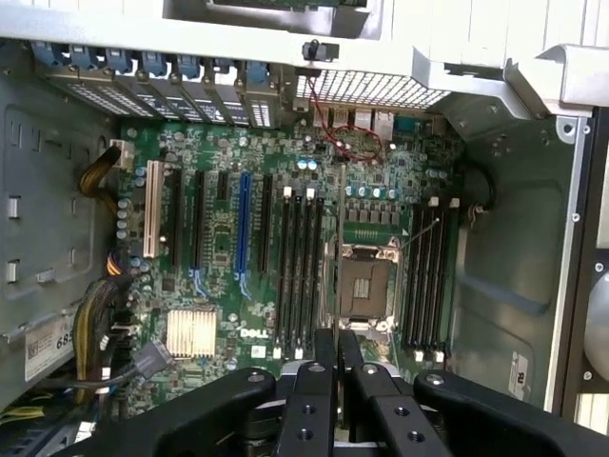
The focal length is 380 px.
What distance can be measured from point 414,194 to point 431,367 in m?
0.172

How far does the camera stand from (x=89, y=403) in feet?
0.995

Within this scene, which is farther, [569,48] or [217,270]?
[217,270]

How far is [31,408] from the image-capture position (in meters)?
0.288

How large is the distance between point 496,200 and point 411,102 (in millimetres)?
108

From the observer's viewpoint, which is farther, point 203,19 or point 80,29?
point 203,19

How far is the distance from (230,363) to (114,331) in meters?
0.111

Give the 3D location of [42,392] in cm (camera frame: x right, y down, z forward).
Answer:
(-20.7, 12.6, 29.3)

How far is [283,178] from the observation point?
35.0cm

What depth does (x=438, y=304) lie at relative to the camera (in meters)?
0.369

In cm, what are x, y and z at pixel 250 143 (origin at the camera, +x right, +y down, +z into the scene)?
(-4.9, -8.3, 34.7)

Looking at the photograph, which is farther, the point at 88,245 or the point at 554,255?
the point at 88,245

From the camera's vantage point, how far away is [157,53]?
20.9 cm

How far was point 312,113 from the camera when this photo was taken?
0.337 meters

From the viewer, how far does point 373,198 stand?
14.04 inches

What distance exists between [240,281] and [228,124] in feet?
0.476

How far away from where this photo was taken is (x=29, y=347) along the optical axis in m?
0.246

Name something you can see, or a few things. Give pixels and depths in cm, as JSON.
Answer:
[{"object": "empty CPU socket", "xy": [365, 287], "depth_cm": 36.5}, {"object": "motherboard", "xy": [239, 276], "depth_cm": 34.4}]
